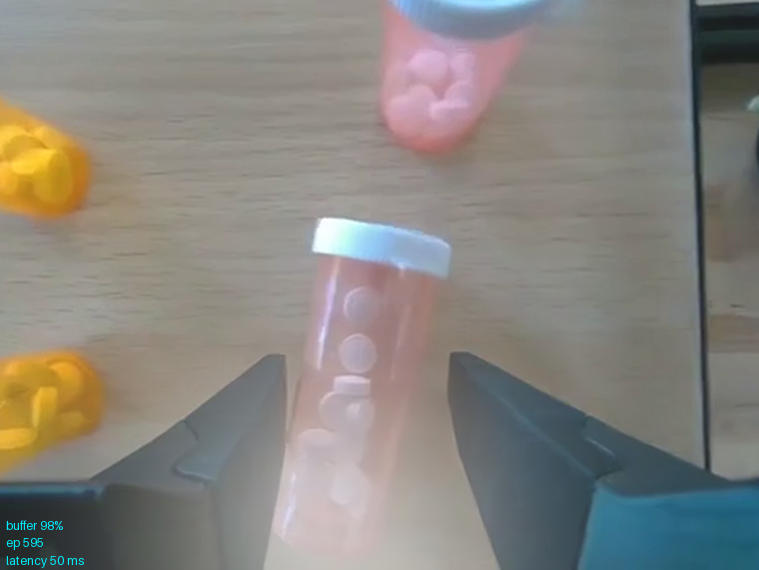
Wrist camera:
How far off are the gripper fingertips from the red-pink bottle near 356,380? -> roughly 1.4 cm
